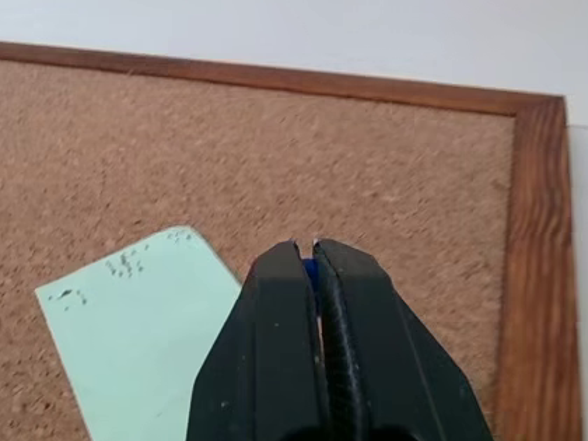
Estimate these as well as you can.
[INFO] nearer the camera, pixel 307,273 or the green note located at 147,343: Pixel 307,273.
[INFO] pixel 220,262 camera depth: 16.2 cm.
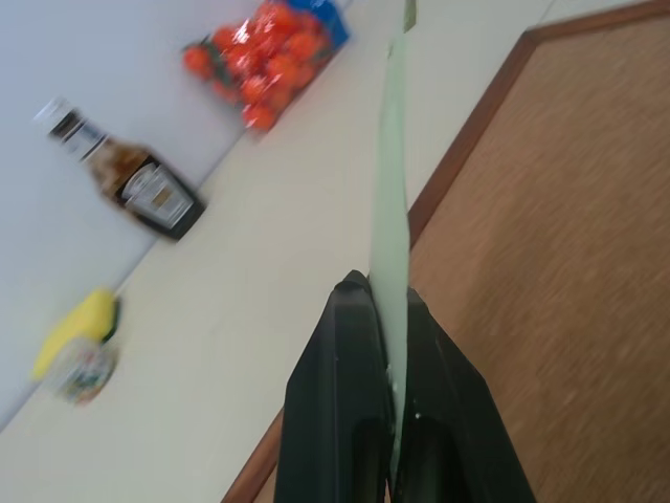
[INFO] nearer the camera, pixel 449,203 or the corkboard located at 544,241: The corkboard located at 544,241.
[INFO] pixel 505,65 camera depth: 29.8 cm.
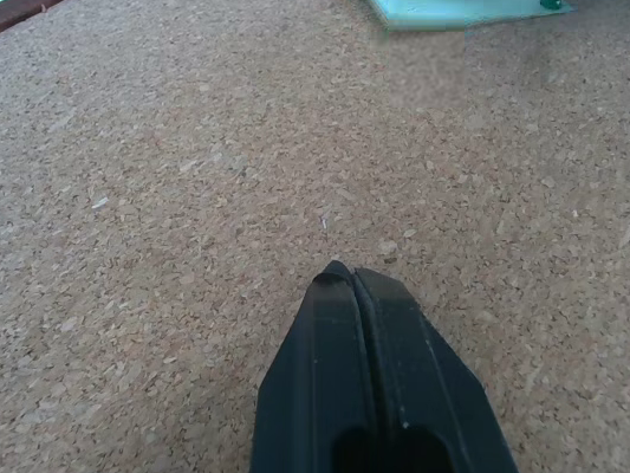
[INFO] nearer the camera, pixel 218,326 or pixel 125,203: Pixel 218,326.
[INFO] pixel 521,306 camera depth: 10.2 cm.
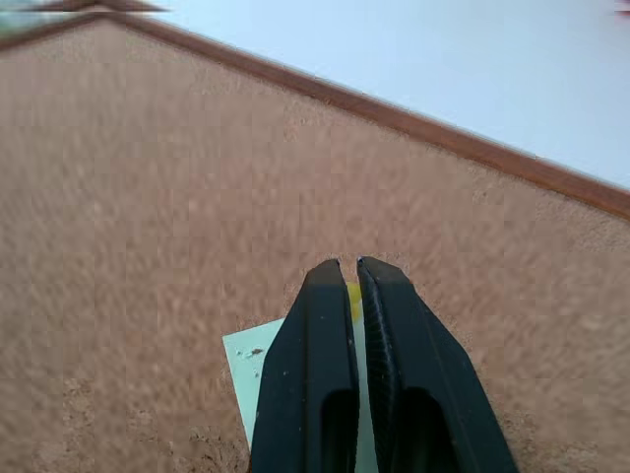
[INFO] nearer the camera, pixel 180,63 or pixel 392,259: Pixel 392,259.
[INFO] pixel 295,16 camera depth: 29.9 cm.
